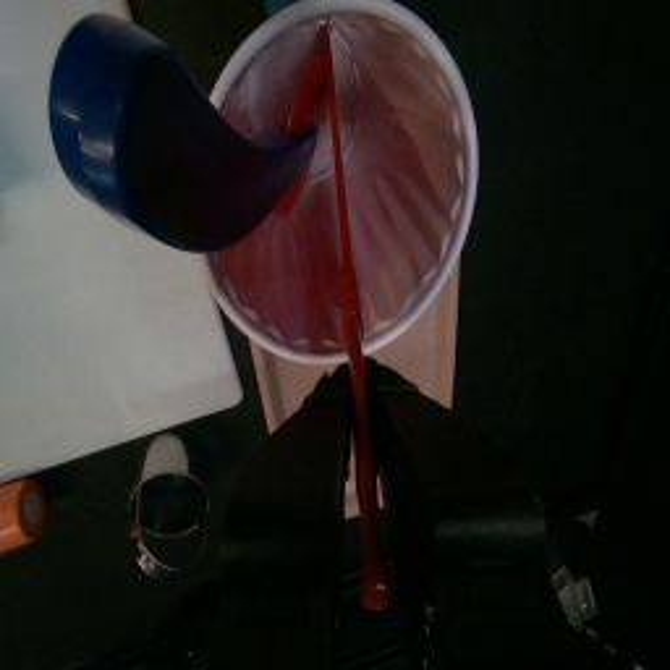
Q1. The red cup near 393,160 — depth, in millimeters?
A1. 200

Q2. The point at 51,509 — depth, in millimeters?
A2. 330

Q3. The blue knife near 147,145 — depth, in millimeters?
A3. 95

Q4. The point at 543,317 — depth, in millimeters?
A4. 361

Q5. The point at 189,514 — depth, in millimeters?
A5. 313

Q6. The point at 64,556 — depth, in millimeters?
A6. 358

